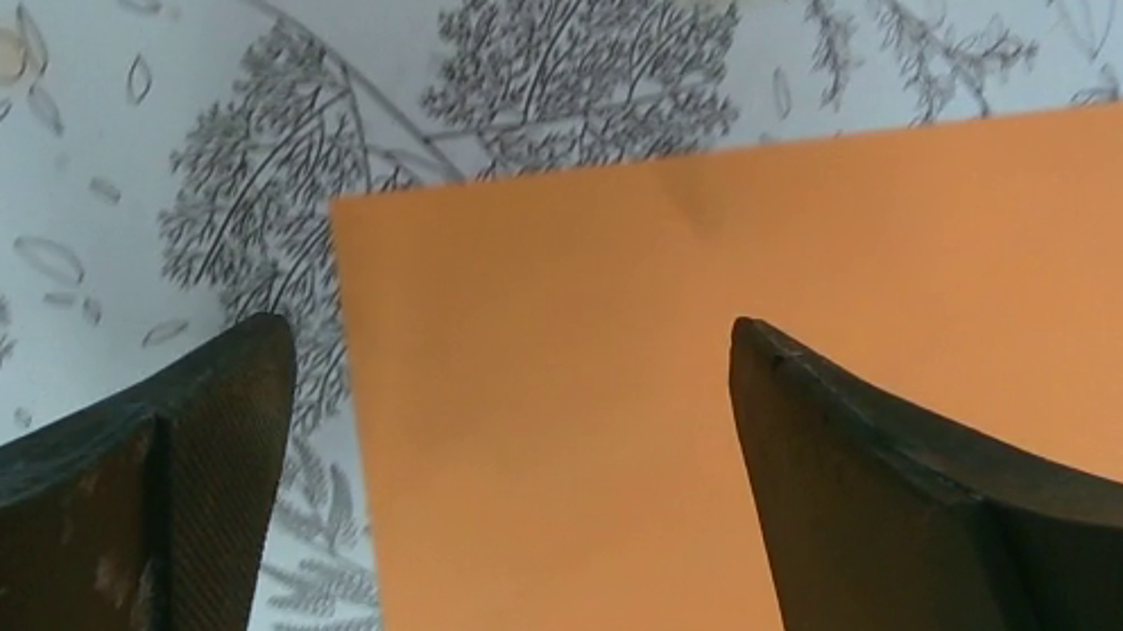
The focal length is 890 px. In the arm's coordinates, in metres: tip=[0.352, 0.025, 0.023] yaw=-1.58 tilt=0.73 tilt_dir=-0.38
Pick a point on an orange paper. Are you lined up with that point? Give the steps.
Orange paper: pixel (1024, 274)
Where the gripper would land, going straight down: (486, 310)
Offset right in the image ~ 0.121 m
Offset up in the image ~ -0.002 m
Image right, in the arm's axes = (cos(yaw), sin(yaw)) = (cos(-1.58), sin(-1.58)) = (-0.009, -1.000)
Image up, in the arm's axes = (-sin(yaw), cos(yaw)) = (1.000, -0.009)
Move = offset right * image right + offset up * image up = 0.121 * (-0.009, -1.000) + (-0.002) * (1.000, -0.009) = (-0.003, -0.121) m
New position = tip + move = (0.352, 0.025) + (-0.003, -0.121) = (0.349, -0.096) m
Length of the move = sqrt((-0.003)**2 + (-0.121)**2) = 0.121 m
Lined up (within 0.02 m)? 0.121 >= 0.02, so no
